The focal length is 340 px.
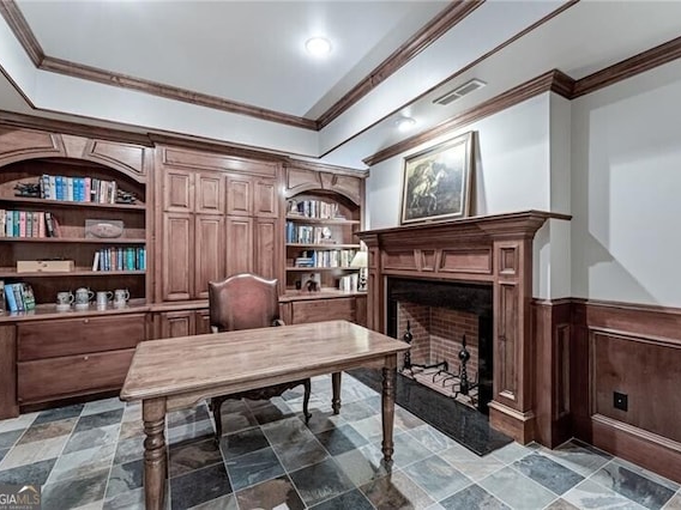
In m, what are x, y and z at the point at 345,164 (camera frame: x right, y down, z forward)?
(0.07, -1.17, 4.43)

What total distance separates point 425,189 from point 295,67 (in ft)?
5.03

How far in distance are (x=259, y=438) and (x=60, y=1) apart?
3.06m

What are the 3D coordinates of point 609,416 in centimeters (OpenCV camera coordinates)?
(177, 106, 220)

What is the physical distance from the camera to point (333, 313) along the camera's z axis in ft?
14.3

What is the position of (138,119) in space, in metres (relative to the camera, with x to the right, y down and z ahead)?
(-1.83, -1.23, 3.16)

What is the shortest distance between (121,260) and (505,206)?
3.59 meters

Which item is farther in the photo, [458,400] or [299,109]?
[299,109]

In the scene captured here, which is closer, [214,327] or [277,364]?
[277,364]

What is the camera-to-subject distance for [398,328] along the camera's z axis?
12.1ft

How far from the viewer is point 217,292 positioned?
2952 millimetres

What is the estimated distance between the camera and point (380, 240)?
3706mm

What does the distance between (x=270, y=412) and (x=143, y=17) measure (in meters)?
2.97

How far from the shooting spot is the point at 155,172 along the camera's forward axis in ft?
11.3

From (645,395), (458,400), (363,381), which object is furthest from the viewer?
(363,381)

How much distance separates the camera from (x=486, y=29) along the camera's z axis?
6.49 feet

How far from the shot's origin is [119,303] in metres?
3.45

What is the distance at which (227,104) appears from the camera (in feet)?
11.5

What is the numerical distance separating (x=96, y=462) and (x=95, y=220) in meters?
2.33

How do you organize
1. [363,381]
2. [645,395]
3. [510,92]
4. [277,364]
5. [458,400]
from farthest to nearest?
[363,381]
[458,400]
[510,92]
[645,395]
[277,364]

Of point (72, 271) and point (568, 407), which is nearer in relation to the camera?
point (568, 407)

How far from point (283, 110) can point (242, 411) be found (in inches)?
117

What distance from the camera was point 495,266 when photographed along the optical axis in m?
2.50
